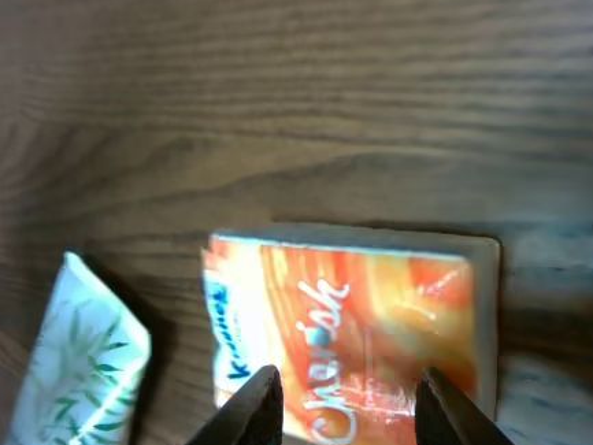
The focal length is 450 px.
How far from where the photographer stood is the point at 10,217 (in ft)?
0.873

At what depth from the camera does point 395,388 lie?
9.6 cm

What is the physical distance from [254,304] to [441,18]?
8.9 centimetres

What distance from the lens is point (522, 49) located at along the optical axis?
100 mm

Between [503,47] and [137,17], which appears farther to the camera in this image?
[137,17]

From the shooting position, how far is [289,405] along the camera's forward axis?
113 mm

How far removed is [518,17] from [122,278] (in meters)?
0.180

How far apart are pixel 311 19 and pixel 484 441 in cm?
12.3

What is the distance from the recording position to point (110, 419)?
176 mm

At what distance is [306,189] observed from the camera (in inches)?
5.53

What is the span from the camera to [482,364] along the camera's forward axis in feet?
0.301

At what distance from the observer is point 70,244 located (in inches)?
8.98

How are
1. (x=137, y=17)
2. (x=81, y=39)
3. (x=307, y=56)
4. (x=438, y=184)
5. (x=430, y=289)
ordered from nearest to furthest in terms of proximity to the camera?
(x=430, y=289) < (x=438, y=184) < (x=307, y=56) < (x=137, y=17) < (x=81, y=39)

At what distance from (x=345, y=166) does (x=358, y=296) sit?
47 millimetres

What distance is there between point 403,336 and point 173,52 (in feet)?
0.460

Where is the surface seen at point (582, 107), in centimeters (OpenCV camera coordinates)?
(6.4, -2.6, 9.3)

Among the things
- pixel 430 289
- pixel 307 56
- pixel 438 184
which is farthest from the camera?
pixel 307 56

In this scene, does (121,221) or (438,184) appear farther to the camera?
(121,221)

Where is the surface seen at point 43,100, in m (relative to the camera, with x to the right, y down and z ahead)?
(-0.126, -0.061, 0.238)

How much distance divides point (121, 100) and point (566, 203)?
0.578 ft

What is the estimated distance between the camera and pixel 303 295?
4.21 inches

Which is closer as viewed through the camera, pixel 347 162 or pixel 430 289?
pixel 430 289

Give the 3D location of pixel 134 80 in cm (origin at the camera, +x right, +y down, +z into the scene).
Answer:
(-6.6, -5.9, 19.2)
